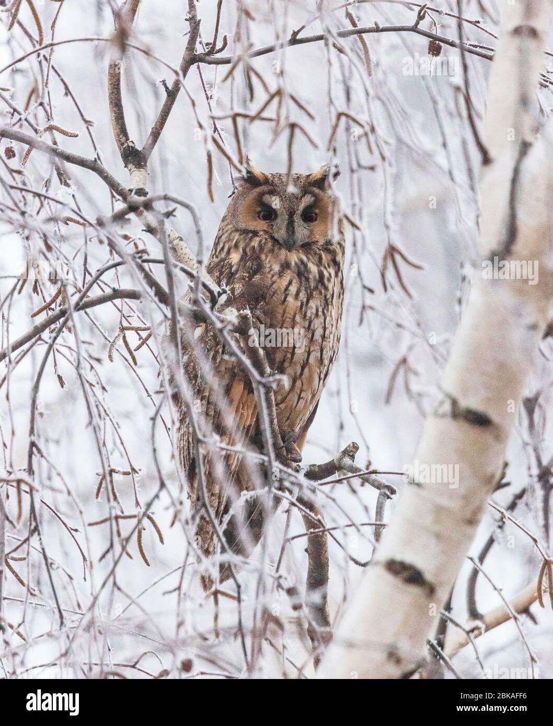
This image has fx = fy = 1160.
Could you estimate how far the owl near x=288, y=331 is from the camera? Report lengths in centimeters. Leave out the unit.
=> 92.3
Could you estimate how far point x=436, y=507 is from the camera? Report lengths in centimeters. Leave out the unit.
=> 56.2
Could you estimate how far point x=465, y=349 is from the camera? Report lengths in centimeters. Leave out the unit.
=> 56.3
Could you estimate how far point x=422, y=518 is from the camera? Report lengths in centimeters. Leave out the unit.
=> 56.2
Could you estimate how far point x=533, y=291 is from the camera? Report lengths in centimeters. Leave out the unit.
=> 56.1
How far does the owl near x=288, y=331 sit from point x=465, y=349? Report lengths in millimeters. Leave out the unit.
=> 370
